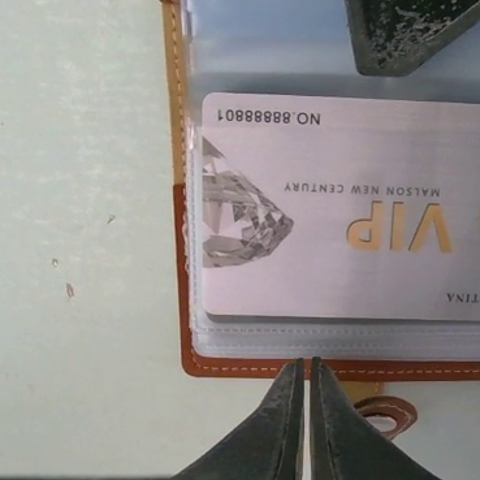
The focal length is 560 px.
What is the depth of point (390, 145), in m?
0.135
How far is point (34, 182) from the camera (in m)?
0.151
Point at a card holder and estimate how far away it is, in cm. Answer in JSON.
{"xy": [251, 327], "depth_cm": 14.6}
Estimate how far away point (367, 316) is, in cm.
14.5
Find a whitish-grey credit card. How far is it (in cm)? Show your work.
Location: (370, 219)
Edges: (372, 318), (378, 101)
Size in pixels = √((378 - 372)² + (318 - 101)²) = 217 px
True size ≈ 5.3 cm
Depth = focal length × true size / size in pixels = 560 × 5.3 / 217 = 13.7 cm
